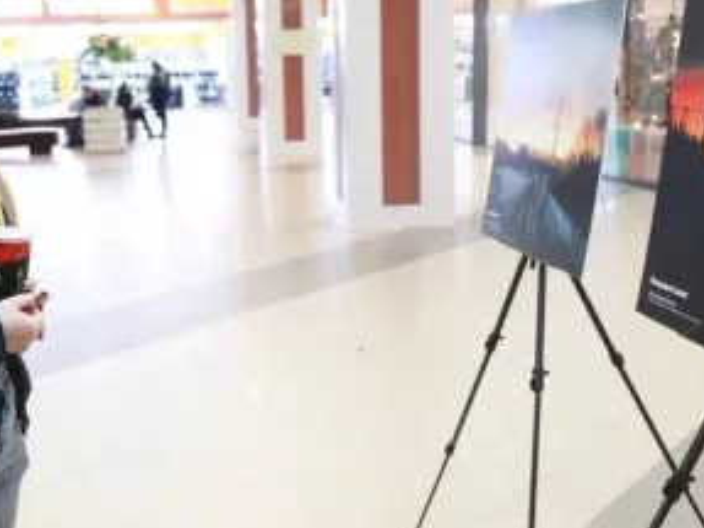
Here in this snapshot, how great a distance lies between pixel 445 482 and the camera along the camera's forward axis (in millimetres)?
3750

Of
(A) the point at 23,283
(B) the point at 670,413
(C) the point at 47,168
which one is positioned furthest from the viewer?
(C) the point at 47,168

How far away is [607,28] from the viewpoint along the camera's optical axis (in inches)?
95.5

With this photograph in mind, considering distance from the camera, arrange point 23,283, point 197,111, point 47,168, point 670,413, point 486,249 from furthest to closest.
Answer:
point 197,111
point 47,168
point 486,249
point 670,413
point 23,283

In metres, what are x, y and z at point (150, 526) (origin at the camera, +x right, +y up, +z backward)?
(-0.62, -0.81, -3.42)

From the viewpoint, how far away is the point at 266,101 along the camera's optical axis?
613 inches

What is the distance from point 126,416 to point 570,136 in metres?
2.53

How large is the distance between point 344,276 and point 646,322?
2095 millimetres

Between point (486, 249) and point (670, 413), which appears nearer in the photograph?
point (670, 413)

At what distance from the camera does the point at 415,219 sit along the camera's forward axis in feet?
30.8

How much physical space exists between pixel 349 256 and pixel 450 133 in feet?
6.17

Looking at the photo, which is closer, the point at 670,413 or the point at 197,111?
the point at 670,413

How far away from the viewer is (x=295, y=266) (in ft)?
25.2

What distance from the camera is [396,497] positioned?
363cm

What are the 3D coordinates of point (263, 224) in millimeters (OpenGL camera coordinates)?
(-756, 332, -9605)

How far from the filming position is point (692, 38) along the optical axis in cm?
198

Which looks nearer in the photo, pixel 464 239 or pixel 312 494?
pixel 312 494

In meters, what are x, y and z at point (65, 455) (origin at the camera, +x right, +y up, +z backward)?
(-1.05, -0.70, -4.06)

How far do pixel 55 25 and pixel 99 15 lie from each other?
139cm

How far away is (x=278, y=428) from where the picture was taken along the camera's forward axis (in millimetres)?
4308

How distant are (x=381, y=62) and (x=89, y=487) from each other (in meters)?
6.06

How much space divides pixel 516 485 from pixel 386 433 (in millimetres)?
676

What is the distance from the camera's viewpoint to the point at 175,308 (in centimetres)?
643
